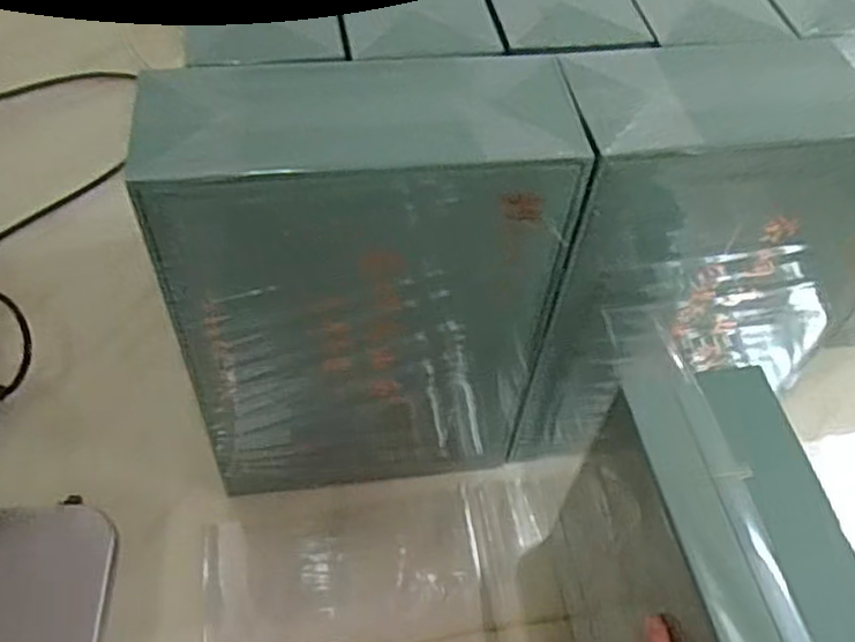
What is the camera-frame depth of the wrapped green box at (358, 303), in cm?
57.3
